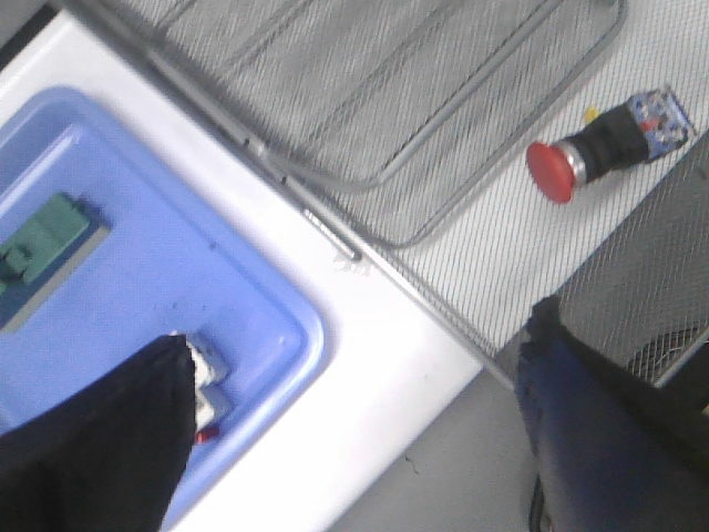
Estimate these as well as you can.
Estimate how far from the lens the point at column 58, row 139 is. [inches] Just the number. 18.4
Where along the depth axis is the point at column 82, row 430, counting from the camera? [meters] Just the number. 0.072
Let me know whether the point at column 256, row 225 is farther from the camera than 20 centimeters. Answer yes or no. yes
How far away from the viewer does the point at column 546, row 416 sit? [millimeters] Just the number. 101
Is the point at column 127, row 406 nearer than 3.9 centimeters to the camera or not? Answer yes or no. no
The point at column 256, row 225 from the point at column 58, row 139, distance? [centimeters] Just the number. 19.3
